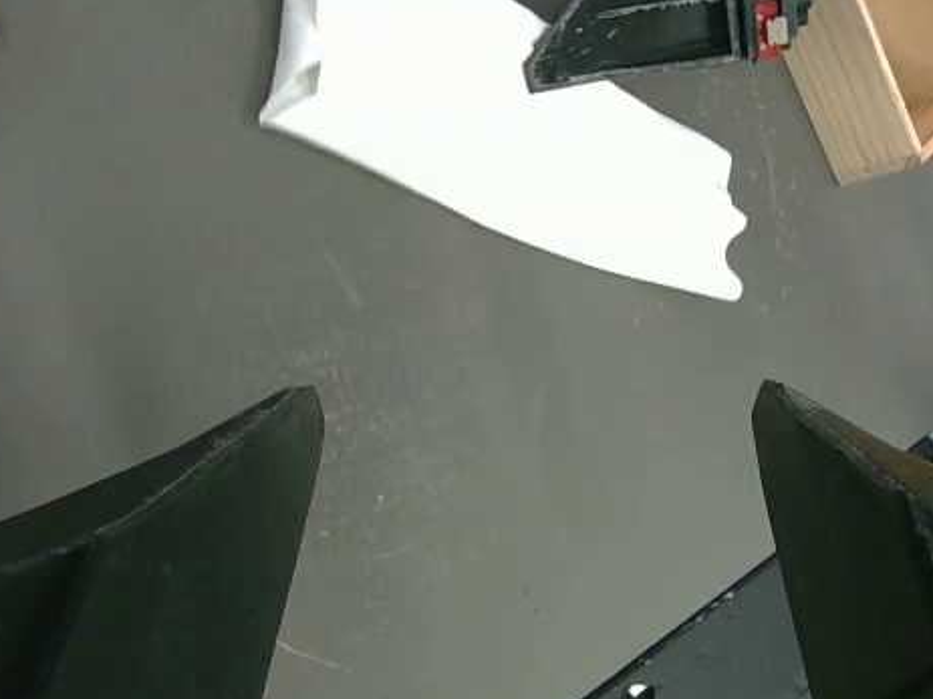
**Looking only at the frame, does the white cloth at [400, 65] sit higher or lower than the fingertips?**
higher

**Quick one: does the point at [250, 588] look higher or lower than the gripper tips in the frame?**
lower

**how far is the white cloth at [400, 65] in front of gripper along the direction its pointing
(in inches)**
6.4 inches

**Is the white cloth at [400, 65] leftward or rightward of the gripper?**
left

